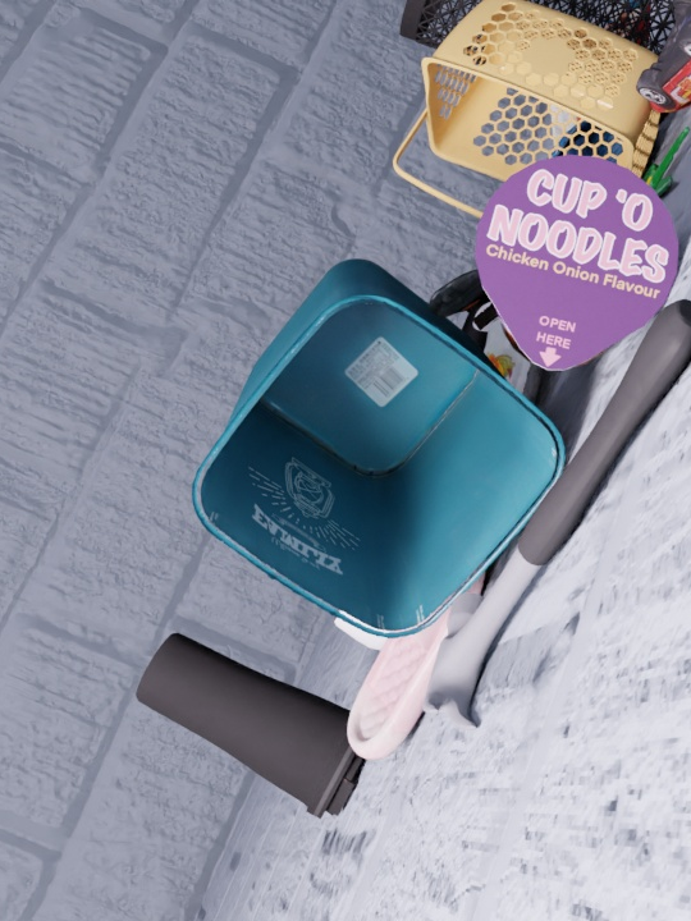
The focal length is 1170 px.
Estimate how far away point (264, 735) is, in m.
1.05
